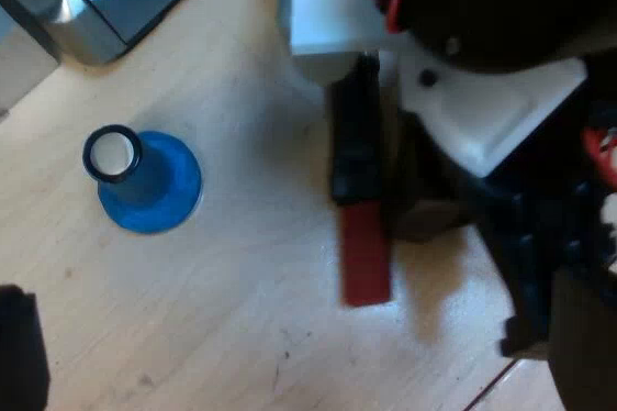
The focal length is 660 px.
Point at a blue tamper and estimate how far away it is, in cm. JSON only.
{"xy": [146, 173], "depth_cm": 28.2}
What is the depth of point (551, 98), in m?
0.180
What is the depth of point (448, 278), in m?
0.318
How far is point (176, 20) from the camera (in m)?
0.354
